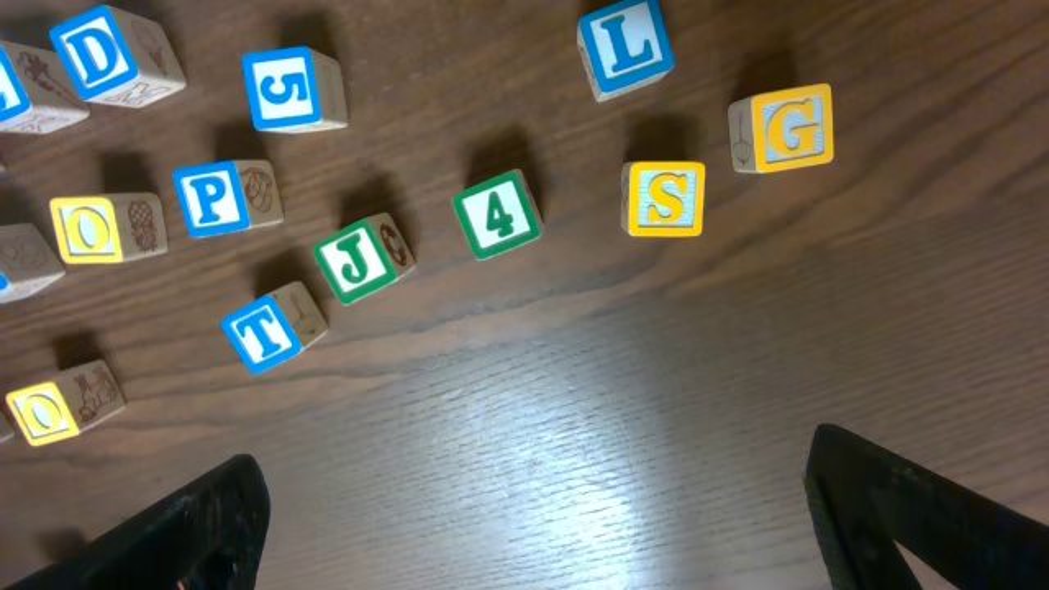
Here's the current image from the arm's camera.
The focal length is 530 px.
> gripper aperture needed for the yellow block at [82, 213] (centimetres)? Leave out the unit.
2.8
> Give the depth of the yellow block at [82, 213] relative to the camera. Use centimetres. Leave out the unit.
23.6
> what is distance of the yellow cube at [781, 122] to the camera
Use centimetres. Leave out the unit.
20.5
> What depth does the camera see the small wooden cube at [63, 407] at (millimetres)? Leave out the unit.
260
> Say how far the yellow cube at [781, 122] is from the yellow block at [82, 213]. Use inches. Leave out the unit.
11.8
